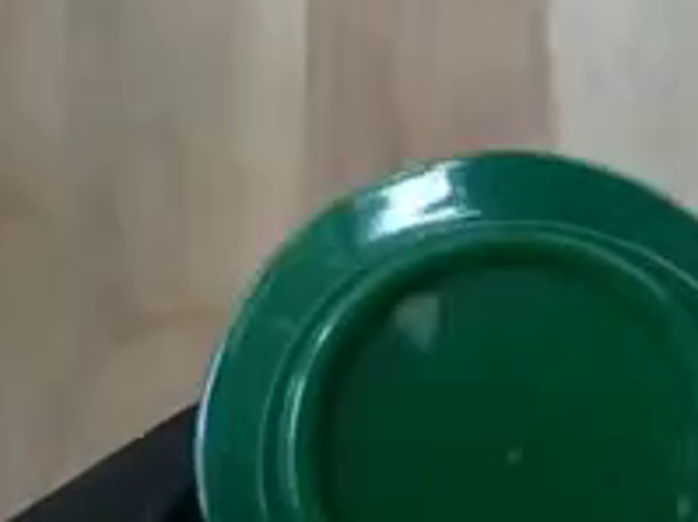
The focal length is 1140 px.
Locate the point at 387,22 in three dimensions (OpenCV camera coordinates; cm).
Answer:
(0.7, -4.3, 20.3)

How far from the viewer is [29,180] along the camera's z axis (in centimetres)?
20.0

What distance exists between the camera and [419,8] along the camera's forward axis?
20.3cm

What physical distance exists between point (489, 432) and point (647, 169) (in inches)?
4.95

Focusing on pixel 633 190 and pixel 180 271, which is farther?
pixel 180 271

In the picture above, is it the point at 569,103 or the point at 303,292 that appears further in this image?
the point at 569,103

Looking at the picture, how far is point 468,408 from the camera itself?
0.079 m

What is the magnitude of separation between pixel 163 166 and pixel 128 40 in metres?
0.025

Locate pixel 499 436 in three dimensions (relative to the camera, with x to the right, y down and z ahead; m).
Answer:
(0.011, 0.012, 0.079)

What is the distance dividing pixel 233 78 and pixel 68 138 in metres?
0.031

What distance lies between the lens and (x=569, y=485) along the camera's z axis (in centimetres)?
7.8

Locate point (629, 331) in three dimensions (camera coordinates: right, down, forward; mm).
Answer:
(20, 5, 79)

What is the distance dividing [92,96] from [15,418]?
5.8cm

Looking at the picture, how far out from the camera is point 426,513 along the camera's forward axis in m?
0.078

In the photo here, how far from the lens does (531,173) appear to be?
81mm

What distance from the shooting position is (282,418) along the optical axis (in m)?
0.079

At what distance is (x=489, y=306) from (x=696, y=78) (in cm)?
13.2

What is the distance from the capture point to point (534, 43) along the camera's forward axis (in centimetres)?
20.0

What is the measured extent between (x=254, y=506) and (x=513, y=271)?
0.024 meters

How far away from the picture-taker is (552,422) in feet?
0.259

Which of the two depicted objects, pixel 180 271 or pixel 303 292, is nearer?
pixel 303 292
